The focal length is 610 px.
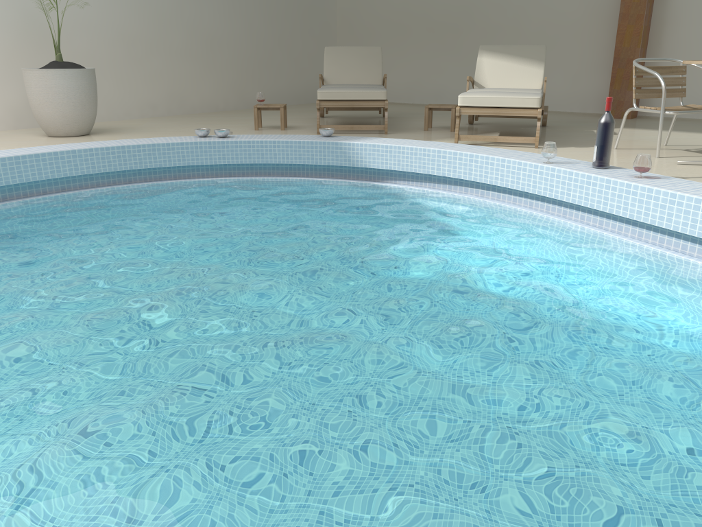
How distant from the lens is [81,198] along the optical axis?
181 inches

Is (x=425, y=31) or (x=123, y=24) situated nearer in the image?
(x=123, y=24)

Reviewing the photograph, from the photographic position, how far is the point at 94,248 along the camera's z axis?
3.41 meters

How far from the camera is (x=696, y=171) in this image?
4175 millimetres

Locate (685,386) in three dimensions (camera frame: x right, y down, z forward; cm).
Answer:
(109, 40, 198)

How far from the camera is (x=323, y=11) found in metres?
9.98

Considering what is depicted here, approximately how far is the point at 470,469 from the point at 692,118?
7.34 metres

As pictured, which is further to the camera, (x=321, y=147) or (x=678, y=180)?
(x=321, y=147)

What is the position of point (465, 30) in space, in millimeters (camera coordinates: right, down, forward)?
(1673, -3412, 8912)

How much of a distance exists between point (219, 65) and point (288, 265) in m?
6.33

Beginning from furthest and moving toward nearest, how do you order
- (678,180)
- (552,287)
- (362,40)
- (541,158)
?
(362,40) → (541,158) → (678,180) → (552,287)

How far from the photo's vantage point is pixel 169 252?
10.9ft

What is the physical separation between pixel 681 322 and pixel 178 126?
581 cm

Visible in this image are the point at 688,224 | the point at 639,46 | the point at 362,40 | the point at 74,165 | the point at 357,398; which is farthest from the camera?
the point at 362,40

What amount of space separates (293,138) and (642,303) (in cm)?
339

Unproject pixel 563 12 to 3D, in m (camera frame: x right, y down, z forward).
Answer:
(2.80, -3.31, 8.00)

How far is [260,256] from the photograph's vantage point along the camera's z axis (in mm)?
3268

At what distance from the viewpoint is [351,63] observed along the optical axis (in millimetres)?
7362

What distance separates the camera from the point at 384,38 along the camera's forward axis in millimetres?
9797

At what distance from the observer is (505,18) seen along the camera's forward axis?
8.50m

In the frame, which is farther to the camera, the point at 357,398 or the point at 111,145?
the point at 111,145

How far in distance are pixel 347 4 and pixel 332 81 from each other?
11.6ft

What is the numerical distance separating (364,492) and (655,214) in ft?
8.48
